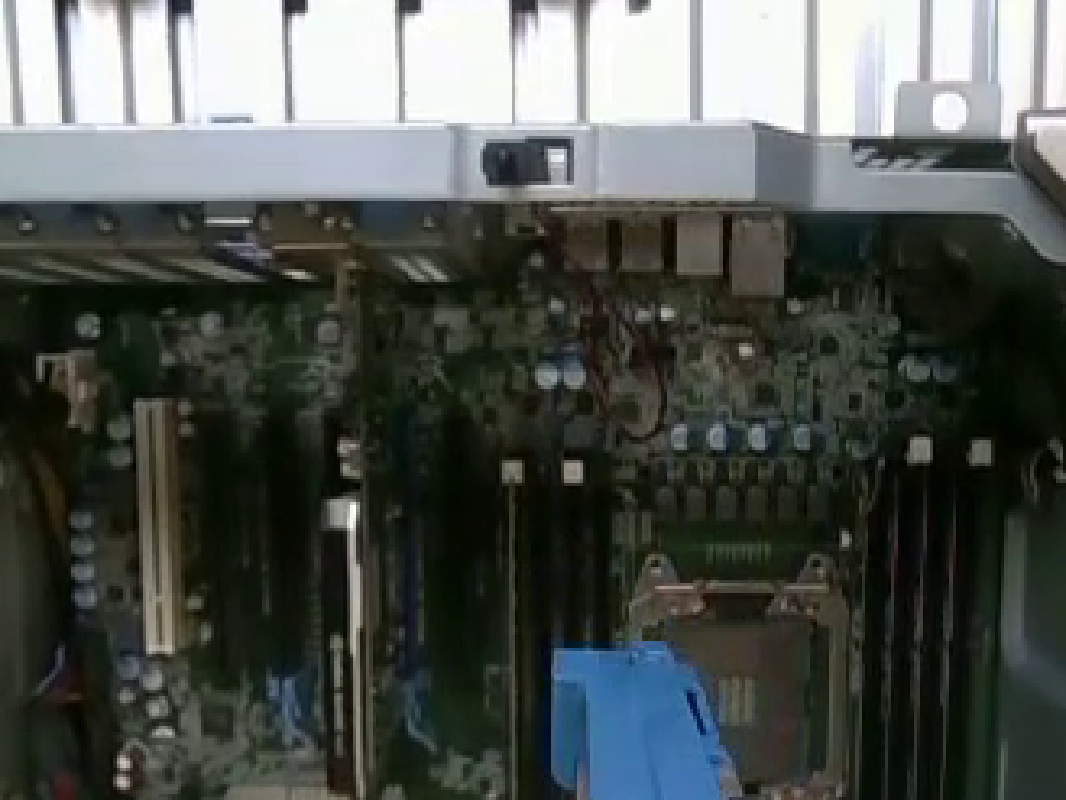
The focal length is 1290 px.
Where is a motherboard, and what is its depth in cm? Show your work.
Position in the image: (257, 548)
Endpoints: (72, 638), (993, 638)
Size in the image = 993 - 72 = 921 px
Physical size ≈ 32.2 cm
Depth = focal length · physical size / size in the image = 1290 · 32.2 / 921 = 45.1 cm
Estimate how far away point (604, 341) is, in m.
0.434
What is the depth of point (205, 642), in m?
0.449
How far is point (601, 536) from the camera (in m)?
0.442
